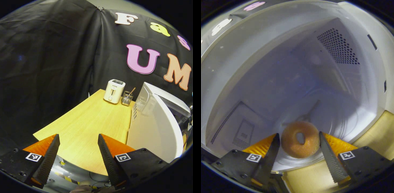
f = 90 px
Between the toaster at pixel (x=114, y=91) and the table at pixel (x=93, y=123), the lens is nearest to the table.
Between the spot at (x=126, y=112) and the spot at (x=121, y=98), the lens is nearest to the spot at (x=126, y=112).
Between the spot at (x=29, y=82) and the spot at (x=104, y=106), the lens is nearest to the spot at (x=29, y=82).
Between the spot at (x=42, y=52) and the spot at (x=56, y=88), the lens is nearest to the spot at (x=42, y=52).
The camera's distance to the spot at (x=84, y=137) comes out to 0.307 meters.
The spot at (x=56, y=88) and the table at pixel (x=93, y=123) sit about 0.355 meters from each other.
